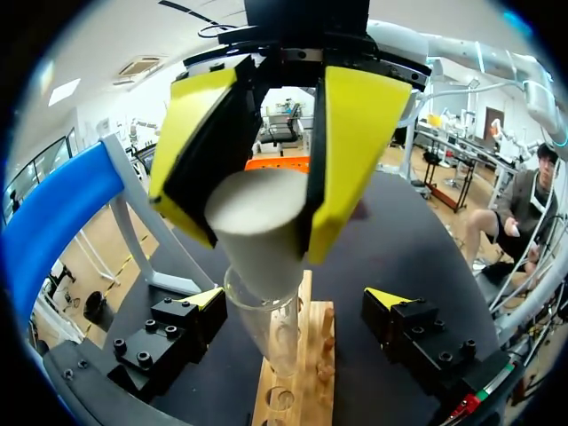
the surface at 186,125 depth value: 65 mm
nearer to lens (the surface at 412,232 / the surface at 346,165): The surface at 346,165
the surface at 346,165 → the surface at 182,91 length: 88 mm
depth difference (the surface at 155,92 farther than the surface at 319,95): 2927 mm
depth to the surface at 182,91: 66 mm
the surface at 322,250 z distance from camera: 69 mm
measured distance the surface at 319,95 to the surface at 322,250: 65 mm
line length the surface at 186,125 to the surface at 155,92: 5650 mm
